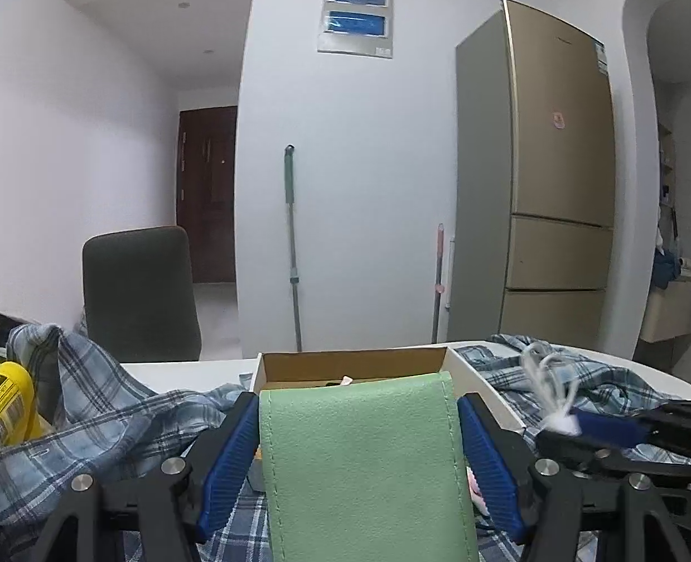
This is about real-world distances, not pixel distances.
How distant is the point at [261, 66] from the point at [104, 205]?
About 1.78 m.
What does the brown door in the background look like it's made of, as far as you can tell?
It looks like it's made of dark wood.
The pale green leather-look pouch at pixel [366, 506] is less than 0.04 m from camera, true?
No.
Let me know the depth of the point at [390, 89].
About 1.33 m.
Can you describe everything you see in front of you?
I'm in a white-walled room, with a pale green leather-look item between my blue-padded gripper fingers and an open box behind it on a table with blue plaid cloth. Another gripper is at the right, near a bundle of white strands, and something yellow is at the left edge. Further back are a dark chair, a brown door, poles leaning on the wall and a tall gold-fronted fridge.
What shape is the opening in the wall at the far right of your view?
Arched, with a curved top
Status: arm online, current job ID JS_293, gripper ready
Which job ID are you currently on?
JS_293
